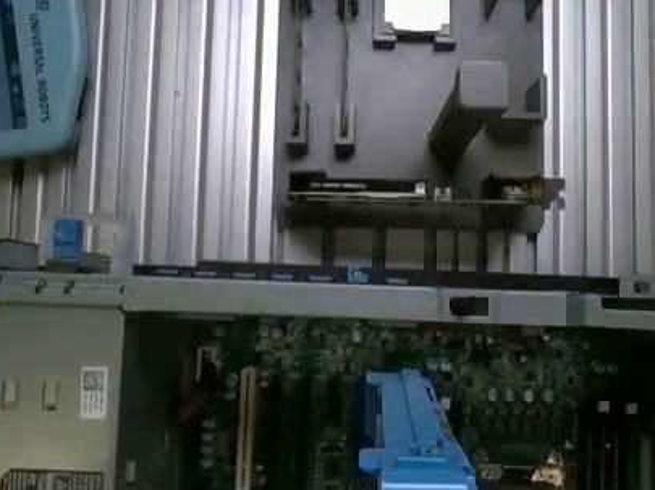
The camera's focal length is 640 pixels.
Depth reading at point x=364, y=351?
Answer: 0.465 m.
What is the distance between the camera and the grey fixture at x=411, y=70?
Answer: 0.489 m.
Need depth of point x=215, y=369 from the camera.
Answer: 0.423 m.
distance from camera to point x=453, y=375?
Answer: 0.460 m.
